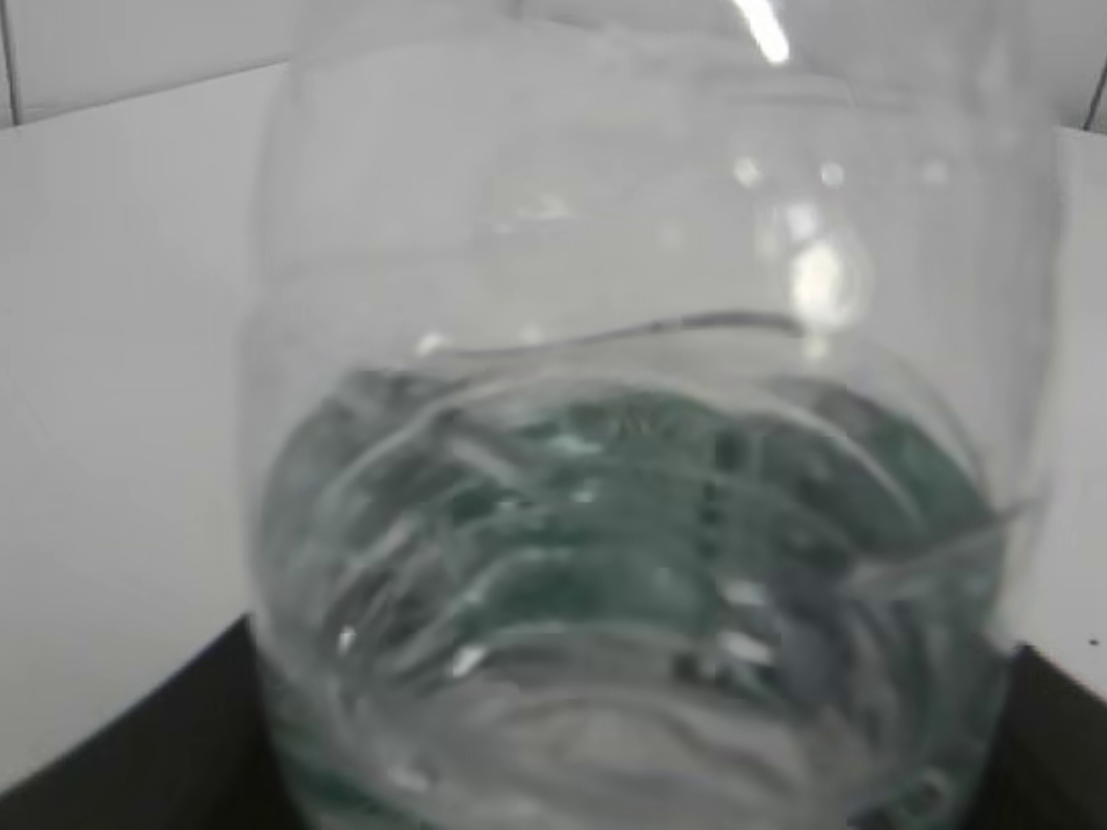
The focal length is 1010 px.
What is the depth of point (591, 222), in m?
0.39
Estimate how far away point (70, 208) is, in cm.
34.8
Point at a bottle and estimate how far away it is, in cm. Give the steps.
Position in the image: (650, 337)
Opposite edges: (247, 338), (1050, 338)
Size in the image = 1050 - 247 = 803 px
Real size ~ 26.8 cm
Distance = focal length * real size / size in the image = 1010 * 26.8 / 803 = 33.7 cm
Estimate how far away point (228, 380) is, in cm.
26.7
